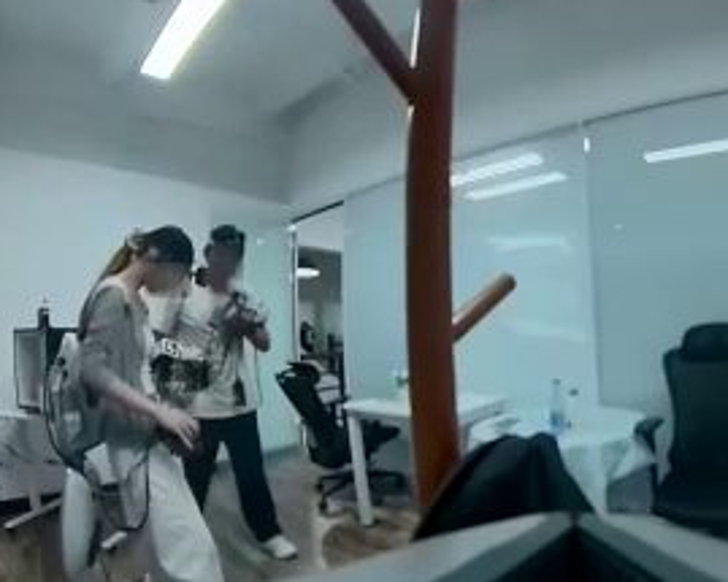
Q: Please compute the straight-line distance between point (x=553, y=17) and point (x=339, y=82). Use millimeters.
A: 2123 mm
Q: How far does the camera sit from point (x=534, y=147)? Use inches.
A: 94.1 in
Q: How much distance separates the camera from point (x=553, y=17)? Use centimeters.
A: 233.7 cm
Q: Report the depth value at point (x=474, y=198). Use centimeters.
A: 272.2 cm
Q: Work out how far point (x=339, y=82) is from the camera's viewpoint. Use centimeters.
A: 390.7 cm
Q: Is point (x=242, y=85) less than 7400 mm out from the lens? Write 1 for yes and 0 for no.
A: 1
